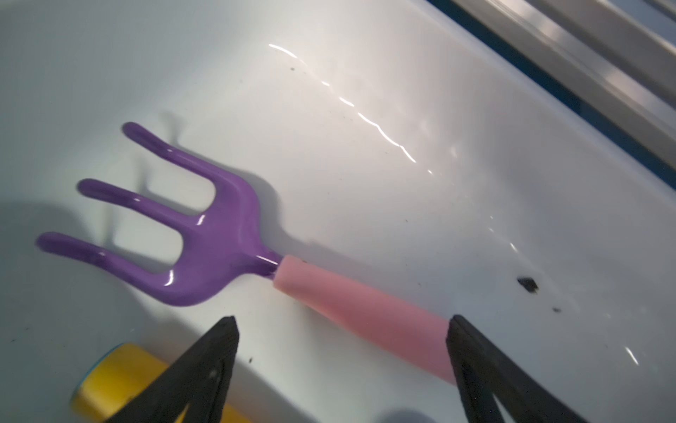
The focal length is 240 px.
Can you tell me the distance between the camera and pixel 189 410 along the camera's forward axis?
7.9 centimetres

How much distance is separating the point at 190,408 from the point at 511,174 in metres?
0.172

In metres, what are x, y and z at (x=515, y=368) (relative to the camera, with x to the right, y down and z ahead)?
(0.051, 0.044, 0.067)

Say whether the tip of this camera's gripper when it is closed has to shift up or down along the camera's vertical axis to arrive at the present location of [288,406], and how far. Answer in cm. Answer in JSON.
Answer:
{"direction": "down", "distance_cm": 4.6}

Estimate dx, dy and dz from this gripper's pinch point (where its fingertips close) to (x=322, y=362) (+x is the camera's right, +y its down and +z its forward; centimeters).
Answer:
(-0.8, 2.9, 3.3)

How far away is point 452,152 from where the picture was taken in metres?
0.141

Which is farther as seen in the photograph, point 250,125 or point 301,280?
point 250,125

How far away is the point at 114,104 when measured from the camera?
12.0 centimetres

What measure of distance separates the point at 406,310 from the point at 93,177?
18.1 centimetres

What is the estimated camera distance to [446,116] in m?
0.130

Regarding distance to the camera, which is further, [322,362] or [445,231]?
[445,231]

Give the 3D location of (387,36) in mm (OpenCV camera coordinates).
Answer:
(26, -80, 121)

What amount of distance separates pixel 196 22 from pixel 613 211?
0.224 m

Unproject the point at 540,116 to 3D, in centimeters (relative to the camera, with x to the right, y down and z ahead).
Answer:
(9.3, -3.7, 10.7)

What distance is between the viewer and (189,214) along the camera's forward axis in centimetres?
13.7

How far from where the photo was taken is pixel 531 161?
12.0cm

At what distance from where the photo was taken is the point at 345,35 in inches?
5.20

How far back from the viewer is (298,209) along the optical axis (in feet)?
0.478

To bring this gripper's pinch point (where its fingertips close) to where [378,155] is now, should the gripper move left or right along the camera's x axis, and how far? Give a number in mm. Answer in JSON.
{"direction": "right", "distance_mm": 27}

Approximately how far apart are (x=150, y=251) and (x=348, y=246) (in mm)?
112

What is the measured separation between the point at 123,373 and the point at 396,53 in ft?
0.629

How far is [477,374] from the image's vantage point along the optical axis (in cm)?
7.7

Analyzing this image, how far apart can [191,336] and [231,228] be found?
5.6cm

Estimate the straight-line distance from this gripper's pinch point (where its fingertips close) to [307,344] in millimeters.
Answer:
44
